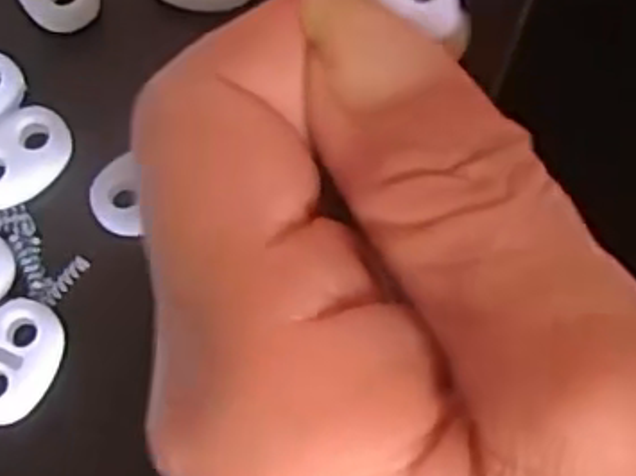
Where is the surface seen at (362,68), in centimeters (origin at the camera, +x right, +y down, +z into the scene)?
(0.6, -2.1, 13.8)

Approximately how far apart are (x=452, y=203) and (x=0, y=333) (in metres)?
0.10

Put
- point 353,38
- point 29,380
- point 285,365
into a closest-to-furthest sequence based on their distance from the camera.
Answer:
point 285,365, point 353,38, point 29,380

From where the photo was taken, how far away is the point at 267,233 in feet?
0.41

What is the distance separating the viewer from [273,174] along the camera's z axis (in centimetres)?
13.0

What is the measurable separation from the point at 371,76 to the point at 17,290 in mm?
90

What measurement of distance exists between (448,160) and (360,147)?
0.46 inches

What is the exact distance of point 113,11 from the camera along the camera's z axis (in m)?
0.21

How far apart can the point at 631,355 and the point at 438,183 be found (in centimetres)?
2.9

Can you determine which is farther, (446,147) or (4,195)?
(4,195)

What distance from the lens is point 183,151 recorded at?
129 mm

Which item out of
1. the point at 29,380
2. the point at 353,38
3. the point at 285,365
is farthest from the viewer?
the point at 29,380

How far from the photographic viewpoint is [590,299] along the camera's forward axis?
0.12 m

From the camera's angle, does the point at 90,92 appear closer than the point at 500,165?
No

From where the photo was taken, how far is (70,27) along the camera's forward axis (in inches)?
8.30

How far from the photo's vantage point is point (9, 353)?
189 millimetres

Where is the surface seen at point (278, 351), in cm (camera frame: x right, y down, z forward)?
(-0.4, 1.2, 11.8)

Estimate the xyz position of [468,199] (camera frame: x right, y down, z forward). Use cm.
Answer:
(1.7, -0.4, 12.7)

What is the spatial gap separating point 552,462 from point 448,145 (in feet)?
0.13

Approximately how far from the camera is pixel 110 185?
0.658 ft

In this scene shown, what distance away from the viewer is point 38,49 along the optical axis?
0.21 m

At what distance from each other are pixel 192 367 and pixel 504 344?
3.4cm

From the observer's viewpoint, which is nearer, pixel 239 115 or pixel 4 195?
pixel 239 115
